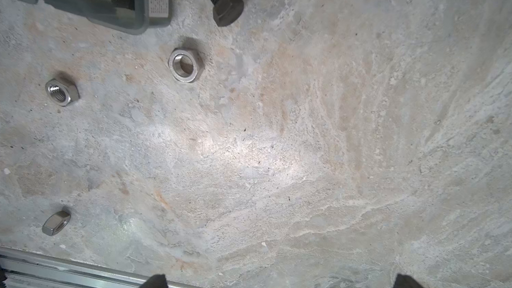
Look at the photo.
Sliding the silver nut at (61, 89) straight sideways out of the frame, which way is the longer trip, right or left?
right
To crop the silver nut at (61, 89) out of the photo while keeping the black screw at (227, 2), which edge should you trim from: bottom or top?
bottom
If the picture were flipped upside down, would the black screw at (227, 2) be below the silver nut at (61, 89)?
yes
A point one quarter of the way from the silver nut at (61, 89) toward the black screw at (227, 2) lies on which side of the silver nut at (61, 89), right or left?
right
